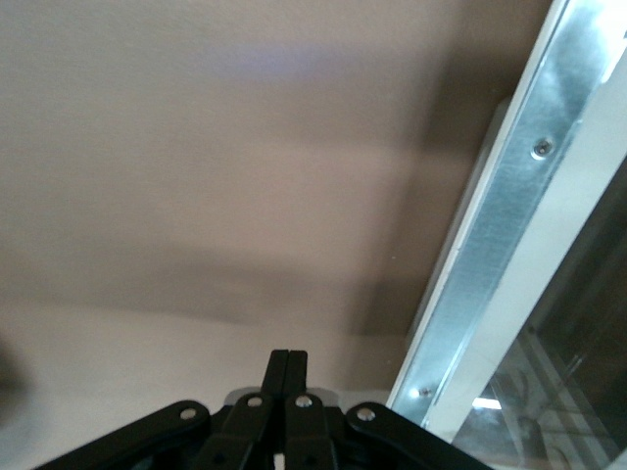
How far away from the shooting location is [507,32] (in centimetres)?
13.6

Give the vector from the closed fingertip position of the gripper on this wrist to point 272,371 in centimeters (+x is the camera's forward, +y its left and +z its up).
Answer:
(-2.6, 0.6, 0.7)

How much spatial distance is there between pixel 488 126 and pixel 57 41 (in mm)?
168

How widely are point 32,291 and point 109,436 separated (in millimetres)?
144

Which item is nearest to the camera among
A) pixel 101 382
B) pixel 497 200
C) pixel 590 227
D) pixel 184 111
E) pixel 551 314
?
pixel 497 200

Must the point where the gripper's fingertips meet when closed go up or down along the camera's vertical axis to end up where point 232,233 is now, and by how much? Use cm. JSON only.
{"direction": "up", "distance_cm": 5.4}

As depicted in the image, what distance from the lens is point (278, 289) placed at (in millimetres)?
194

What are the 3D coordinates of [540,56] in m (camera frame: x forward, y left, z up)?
(0.108, -0.064, 0.052)

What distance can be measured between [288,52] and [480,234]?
0.10m

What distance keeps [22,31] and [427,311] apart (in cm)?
18.9

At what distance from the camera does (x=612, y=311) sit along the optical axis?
7.89 inches

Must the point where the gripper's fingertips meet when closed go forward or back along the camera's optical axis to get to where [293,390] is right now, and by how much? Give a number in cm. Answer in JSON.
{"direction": "back", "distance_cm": 3.8}

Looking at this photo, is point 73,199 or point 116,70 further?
point 73,199

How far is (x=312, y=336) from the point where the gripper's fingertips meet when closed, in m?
0.06

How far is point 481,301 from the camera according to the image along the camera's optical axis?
151 millimetres

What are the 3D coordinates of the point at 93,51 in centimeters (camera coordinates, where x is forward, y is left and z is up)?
(13.9, 8.4, 6.9)

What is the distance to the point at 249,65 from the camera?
0.14m

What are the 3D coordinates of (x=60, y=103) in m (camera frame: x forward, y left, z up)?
(0.148, 0.102, 0.053)

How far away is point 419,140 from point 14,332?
23.8 cm

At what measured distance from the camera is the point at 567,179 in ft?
0.41

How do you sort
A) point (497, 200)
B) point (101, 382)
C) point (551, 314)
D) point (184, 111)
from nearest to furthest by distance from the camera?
point (497, 200) < point (184, 111) < point (551, 314) < point (101, 382)

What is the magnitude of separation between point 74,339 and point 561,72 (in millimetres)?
256

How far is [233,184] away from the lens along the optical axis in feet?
0.54

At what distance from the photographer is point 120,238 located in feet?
0.59

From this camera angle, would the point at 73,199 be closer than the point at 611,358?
Yes

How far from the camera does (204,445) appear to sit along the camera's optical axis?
0.08 metres

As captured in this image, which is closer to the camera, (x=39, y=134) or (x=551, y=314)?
(x=39, y=134)
